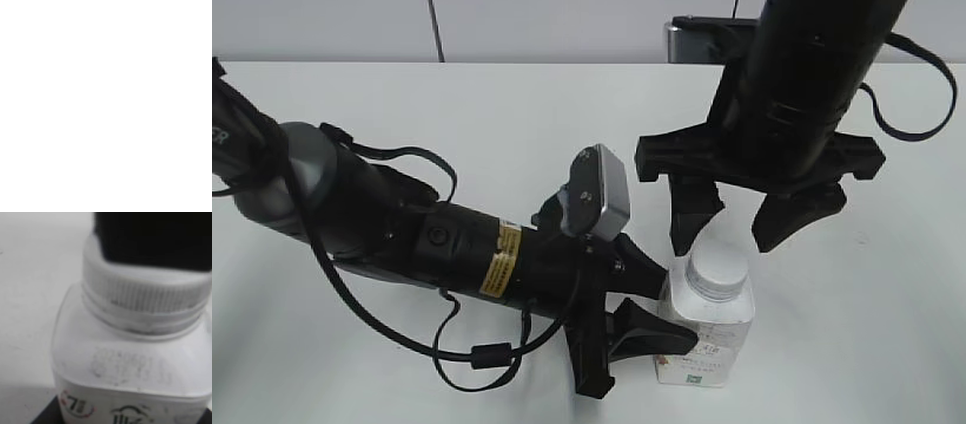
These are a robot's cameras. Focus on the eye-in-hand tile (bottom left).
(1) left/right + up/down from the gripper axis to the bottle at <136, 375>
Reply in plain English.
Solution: Move the gripper 0.002 metres right and 0.036 metres up.
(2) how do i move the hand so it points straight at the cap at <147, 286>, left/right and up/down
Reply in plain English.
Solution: Jog 0.005 metres right and 0.061 metres up.
